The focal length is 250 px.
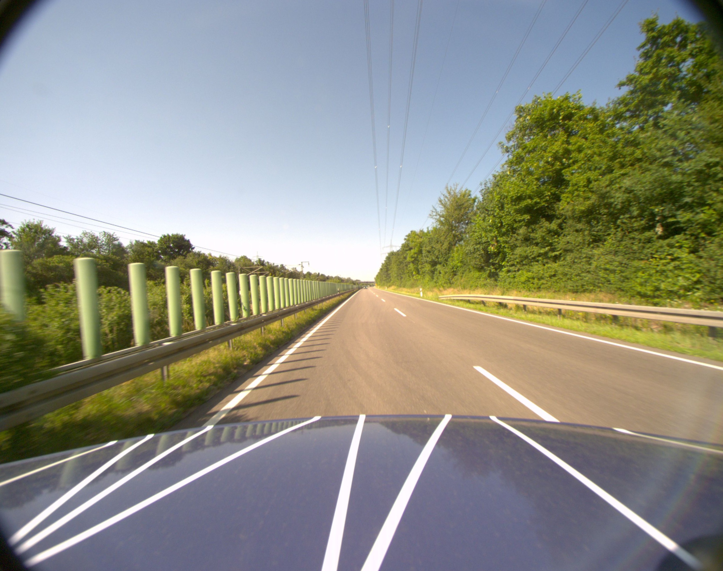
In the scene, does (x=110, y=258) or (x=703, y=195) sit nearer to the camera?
(x=703, y=195)

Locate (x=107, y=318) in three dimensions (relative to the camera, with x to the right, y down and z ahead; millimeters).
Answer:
(-5840, 693, 5803)

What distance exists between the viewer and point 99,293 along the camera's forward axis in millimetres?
6076

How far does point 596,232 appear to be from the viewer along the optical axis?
36.6ft

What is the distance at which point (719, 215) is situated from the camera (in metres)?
7.34

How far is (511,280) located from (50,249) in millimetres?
51995

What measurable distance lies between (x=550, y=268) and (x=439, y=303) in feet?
25.6

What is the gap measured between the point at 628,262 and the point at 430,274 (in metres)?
28.9

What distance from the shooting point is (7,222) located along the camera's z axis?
31.6 m

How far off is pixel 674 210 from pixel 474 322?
745cm

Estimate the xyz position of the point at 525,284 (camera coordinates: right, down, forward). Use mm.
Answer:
(10041, -229, 15692)

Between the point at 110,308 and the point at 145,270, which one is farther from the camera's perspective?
the point at 145,270

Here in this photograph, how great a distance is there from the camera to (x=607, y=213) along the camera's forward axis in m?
10.8

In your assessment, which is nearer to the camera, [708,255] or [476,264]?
[708,255]

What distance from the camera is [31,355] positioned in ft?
7.36

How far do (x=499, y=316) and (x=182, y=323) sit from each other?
12.4 meters

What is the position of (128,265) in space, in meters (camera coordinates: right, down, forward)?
(-37.89, -3.77, 41.00)

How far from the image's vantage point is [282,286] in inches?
403

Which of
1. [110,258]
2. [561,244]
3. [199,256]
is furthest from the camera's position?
[199,256]

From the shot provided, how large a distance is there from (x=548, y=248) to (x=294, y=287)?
1403cm

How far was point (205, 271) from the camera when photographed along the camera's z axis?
5554cm

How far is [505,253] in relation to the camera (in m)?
18.1

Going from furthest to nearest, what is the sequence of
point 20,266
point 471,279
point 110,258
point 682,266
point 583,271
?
point 110,258, point 20,266, point 471,279, point 583,271, point 682,266
